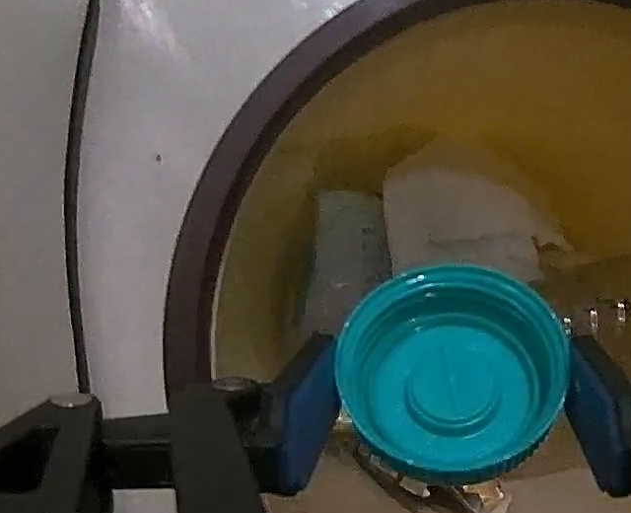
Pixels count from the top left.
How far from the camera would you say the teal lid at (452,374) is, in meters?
0.141 meters

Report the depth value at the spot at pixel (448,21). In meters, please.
0.222 meters

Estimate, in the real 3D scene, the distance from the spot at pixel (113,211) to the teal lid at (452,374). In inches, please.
14.4 inches

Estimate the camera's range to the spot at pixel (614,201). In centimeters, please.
33.3 centimeters

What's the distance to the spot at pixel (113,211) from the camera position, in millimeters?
468 millimeters

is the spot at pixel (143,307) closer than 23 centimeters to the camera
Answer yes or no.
No

